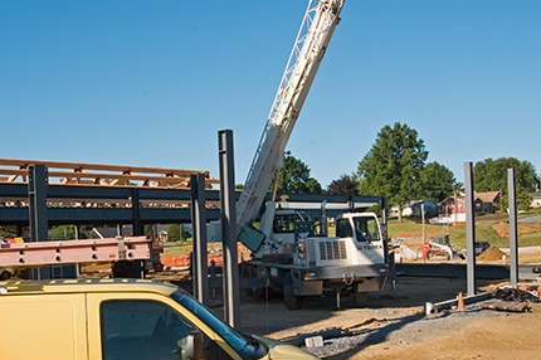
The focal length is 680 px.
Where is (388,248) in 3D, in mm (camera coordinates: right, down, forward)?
(3378, 2003, 19989)

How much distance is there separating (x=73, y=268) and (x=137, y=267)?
13.5 feet

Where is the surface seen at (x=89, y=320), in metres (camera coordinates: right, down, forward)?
(-1.47, 1.14, 5.39)

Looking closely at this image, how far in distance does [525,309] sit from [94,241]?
44.4ft

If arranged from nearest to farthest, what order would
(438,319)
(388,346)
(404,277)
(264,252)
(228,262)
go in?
(228,262)
(388,346)
(438,319)
(264,252)
(404,277)

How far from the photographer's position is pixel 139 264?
439 inches

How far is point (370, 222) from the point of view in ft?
65.7

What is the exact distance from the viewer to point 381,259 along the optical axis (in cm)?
1944

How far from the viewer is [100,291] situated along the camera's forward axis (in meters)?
5.52

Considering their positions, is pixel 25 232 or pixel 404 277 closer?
pixel 25 232

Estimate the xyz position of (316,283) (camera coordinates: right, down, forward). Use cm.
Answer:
(126, 289, 1895)

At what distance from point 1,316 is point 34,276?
544 centimetres

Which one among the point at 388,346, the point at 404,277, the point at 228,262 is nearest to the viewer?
the point at 228,262

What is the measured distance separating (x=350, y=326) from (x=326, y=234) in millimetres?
4998

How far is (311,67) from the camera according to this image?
18.4m

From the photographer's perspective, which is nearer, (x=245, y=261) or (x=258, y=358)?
(x=258, y=358)

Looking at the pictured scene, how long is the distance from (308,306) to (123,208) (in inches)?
249

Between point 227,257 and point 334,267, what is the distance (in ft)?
28.6

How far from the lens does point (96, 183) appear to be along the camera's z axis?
64.7 ft

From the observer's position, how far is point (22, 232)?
23699 mm

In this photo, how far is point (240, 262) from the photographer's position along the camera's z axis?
23448 mm

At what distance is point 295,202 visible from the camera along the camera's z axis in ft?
73.1
